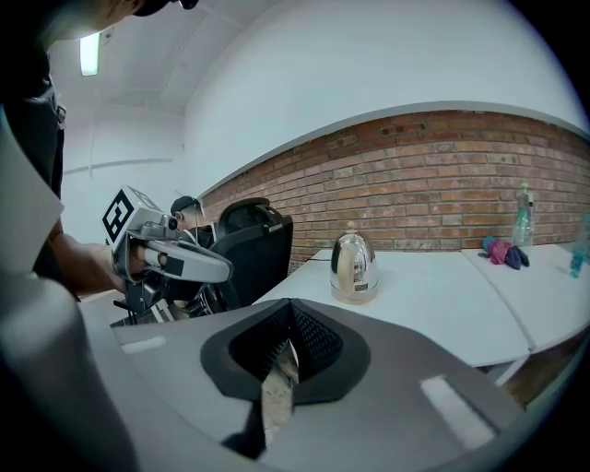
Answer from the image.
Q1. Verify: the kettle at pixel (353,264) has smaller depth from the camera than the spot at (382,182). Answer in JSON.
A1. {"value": true}

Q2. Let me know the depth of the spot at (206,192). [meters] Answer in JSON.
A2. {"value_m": 1.582}

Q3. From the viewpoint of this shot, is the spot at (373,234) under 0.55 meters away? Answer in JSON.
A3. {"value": false}

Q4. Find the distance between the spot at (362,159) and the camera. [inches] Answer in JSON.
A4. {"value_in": 26.0}

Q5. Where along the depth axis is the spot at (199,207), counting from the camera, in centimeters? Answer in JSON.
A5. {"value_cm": 74.4}

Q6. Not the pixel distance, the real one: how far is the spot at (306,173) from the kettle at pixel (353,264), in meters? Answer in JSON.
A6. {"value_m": 0.692}

